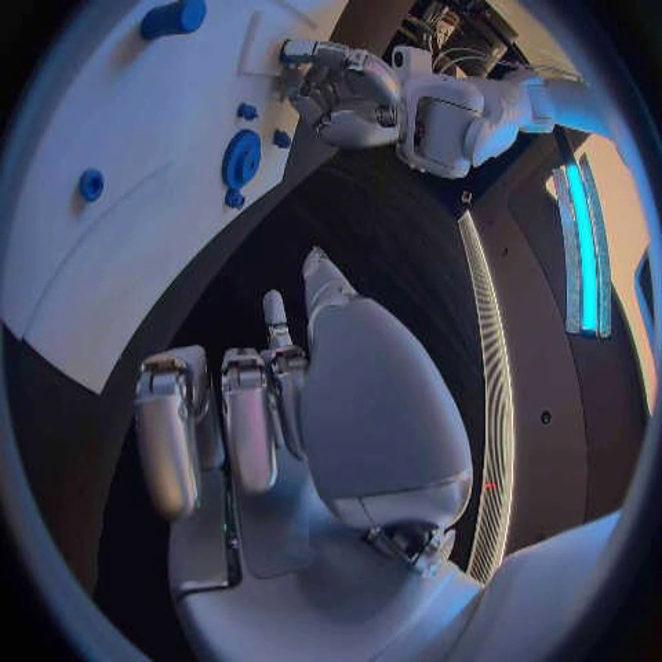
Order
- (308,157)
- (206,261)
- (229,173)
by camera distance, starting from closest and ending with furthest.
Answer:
(229,173)
(206,261)
(308,157)

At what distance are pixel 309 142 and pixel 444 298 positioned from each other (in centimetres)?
127.5

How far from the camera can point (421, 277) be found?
1.152 meters

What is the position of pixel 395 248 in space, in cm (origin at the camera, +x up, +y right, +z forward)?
(42.4, 45.0, 111.7)

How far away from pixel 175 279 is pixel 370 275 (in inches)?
34.53

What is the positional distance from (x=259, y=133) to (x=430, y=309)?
1200mm

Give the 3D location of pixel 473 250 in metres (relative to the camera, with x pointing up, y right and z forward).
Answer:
(0.774, 1.787, 1.747)

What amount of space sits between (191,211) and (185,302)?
0.135 m

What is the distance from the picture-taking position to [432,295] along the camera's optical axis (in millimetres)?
1147

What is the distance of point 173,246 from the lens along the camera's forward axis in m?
0.150

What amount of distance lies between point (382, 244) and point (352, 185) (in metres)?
0.442

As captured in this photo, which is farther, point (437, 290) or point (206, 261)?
point (437, 290)

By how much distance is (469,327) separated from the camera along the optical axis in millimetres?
1274

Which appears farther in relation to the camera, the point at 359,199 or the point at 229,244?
the point at 359,199

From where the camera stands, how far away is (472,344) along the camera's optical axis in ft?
4.002

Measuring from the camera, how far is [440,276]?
1.291 metres

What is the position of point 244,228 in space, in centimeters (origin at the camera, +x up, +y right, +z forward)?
(16.0, -15.9, 32.3)

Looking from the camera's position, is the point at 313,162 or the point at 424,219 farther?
the point at 424,219

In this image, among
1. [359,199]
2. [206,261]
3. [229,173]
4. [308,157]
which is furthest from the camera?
[359,199]

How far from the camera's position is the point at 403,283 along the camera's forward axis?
3.427 feet

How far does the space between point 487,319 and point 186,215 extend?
6.617 feet

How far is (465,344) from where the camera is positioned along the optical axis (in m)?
1.176

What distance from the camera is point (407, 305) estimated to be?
100.3 cm
